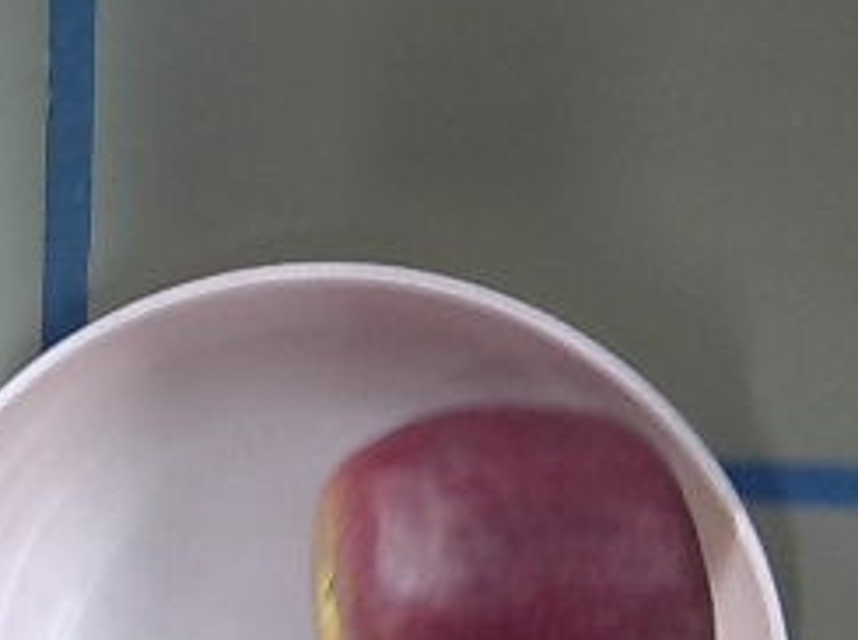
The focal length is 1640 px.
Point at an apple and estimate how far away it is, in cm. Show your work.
Location: (516, 610)
Endpoints: (316, 605), (709, 605)
Size in pixels = 709 - 316 = 393 px
Physical size ≈ 7.2 cm
Depth = focal length * physical size / size in pixels = 1640 * 7.2 / 393 = 30.0 cm
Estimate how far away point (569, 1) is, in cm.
34.3
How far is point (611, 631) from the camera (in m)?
0.284
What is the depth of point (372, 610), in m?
0.294
